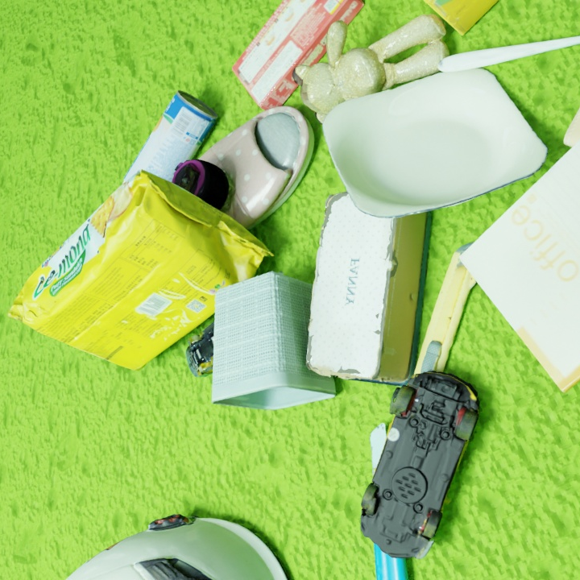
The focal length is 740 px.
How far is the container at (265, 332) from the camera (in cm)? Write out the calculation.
Edge pixels: (273, 272), (273, 409)
Actual size ≈ 12.9 cm
Apparent size = 409 - 272 = 137 px
Depth = focal length * actual size / apparent size = 740 * 12.9 / 137 = 69.7 cm
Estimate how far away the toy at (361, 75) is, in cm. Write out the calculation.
Edge pixels: (299, 86), (444, 24)
Actual size ≈ 15.0 cm
Apparent size = sqrt((444 - 299)^2 + (86 - 24)^2) = 158 px
Depth = focal length * actual size / apparent size = 740 * 15.0 / 158 = 70.3 cm
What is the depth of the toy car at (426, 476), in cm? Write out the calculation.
Edge pixels: (449, 373), (388, 555)
Actual size ≈ 15.8 cm
Apparent size = sqrt((449 - 388)^2 + (555 - 373)^2) = 192 px
Depth = focal length * actual size / apparent size = 740 * 15.8 / 192 = 60.9 cm
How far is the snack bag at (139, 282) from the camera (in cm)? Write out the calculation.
Edge pixels: (72, 346), (211, 207)
Actual size ≈ 20.0 cm
Apparent size = sqrt((211 - 72)^2 + (346 - 207)^2) = 197 px
Depth = focal length * actual size / apparent size = 740 * 20.0 / 197 = 75.1 cm
